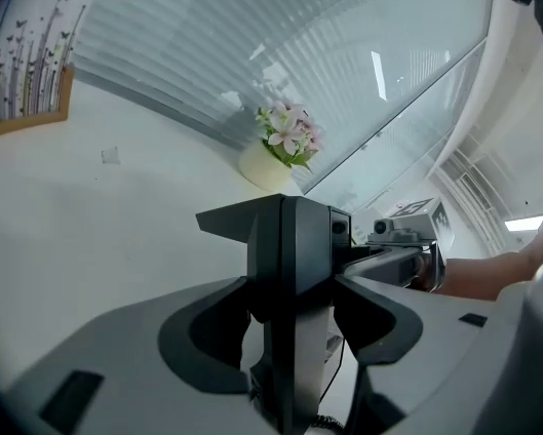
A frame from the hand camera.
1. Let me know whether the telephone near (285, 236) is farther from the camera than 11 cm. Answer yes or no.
no
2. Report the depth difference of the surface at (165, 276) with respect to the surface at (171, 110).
-13 cm
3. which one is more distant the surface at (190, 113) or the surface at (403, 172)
the surface at (403, 172)
